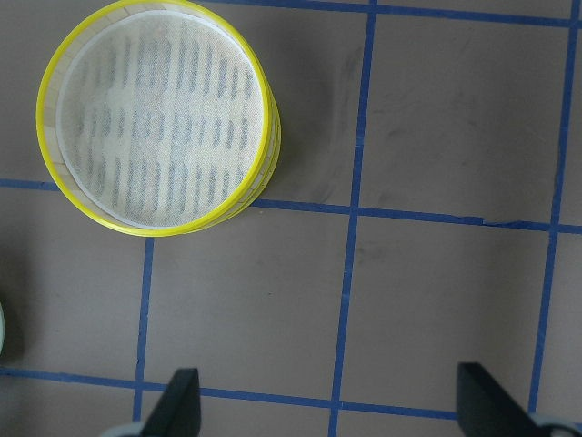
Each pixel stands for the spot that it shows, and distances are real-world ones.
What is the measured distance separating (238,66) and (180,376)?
0.34m

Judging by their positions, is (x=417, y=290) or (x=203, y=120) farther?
(x=417, y=290)

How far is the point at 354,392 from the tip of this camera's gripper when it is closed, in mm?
391

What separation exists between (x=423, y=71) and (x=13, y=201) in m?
0.52

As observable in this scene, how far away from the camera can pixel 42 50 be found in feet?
1.66

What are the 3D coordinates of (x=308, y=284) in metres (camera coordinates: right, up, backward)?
(0.015, -0.083, -0.509)

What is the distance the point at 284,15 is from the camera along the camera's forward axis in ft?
1.62

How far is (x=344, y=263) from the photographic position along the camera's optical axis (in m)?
0.51

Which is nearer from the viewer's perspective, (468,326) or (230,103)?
(230,103)

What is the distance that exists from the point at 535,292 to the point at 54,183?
597 millimetres

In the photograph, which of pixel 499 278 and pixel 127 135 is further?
pixel 499 278

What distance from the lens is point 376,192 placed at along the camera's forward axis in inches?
19.72

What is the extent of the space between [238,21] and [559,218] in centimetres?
44.5

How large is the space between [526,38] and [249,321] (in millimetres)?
468

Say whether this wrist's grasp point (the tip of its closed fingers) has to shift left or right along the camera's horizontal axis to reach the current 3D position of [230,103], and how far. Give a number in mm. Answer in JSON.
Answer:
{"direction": "left", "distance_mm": 76}

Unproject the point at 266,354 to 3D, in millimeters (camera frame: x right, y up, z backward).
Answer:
(-36, -170, -515)

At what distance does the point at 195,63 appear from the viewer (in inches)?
16.30

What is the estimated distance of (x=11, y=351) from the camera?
1.728ft

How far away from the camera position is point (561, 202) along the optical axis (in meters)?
0.49

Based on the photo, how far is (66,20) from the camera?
0.50m

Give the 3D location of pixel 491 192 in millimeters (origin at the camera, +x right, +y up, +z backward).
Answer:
(230, 27, -496)

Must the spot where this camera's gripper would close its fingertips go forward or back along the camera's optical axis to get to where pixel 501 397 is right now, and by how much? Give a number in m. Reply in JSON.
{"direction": "back", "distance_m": 0.040}

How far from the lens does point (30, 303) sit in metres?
0.52

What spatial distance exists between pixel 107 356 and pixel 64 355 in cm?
5.6

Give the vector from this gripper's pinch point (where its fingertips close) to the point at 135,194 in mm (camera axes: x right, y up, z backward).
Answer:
(-174, 82, -266)
